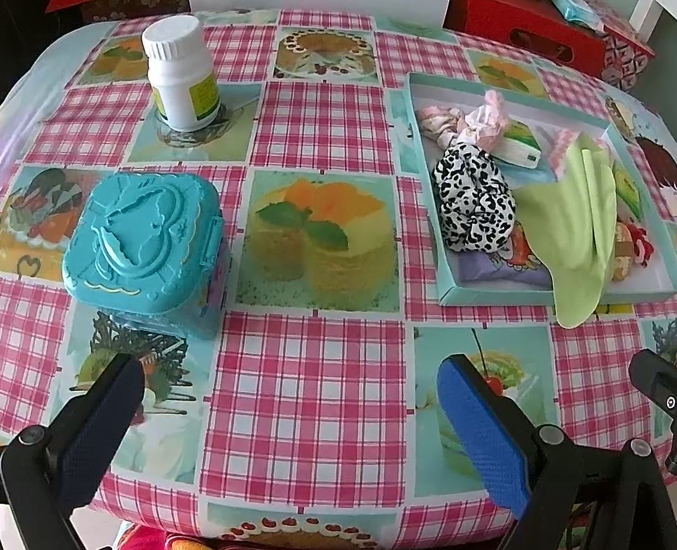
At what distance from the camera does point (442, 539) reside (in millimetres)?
190

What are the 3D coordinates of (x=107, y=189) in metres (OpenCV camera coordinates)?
(-0.128, -0.047, 0.173)

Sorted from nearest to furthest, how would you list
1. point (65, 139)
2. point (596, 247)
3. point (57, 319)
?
point (57, 319) < point (596, 247) < point (65, 139)

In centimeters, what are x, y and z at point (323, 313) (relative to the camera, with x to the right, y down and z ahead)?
(-1.0, 2.5, 24.5)

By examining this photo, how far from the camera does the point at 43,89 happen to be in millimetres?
310

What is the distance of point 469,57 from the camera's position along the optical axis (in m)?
0.401

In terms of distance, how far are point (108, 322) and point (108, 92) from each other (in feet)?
0.890

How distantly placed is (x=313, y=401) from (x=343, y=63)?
0.346 m

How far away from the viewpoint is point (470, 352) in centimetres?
24.2

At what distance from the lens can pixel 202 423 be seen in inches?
8.00

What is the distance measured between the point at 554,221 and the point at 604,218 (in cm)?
4.6

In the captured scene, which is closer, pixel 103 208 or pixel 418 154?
pixel 103 208

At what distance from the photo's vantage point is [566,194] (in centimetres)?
26.9

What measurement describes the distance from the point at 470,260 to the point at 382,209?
0.259 feet

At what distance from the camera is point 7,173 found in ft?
0.825

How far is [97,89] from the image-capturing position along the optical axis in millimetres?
315

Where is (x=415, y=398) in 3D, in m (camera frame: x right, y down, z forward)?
(0.051, 0.079, 0.226)

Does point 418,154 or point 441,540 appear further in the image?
point 418,154

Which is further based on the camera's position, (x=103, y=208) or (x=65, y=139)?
(x=65, y=139)

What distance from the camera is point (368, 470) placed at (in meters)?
0.201

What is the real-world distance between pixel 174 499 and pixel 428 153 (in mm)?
328

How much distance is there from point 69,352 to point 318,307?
0.603ft

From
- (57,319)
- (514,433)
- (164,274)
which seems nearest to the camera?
(514,433)
